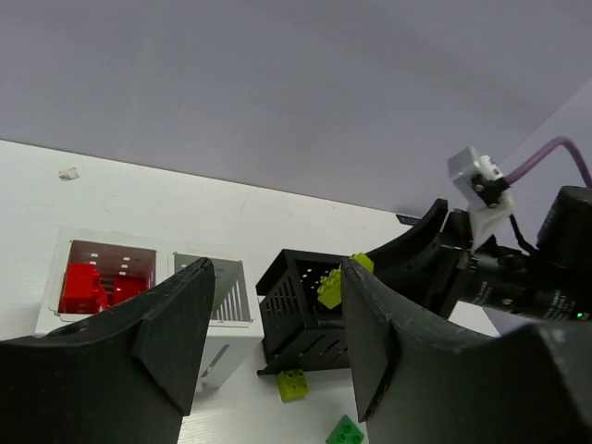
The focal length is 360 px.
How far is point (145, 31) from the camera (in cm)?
46.4
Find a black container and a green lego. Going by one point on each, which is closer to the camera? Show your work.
Black container: at (305, 332), depth ≈ 38.9 cm
Green lego: at (292, 386), depth ≈ 45.5 cm
Comparison: 38.9 < 45.5
Closer to the camera: black container
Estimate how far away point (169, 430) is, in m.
0.096
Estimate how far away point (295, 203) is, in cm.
75.2
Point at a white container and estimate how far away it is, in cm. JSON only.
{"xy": [235, 332], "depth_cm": 33.9}
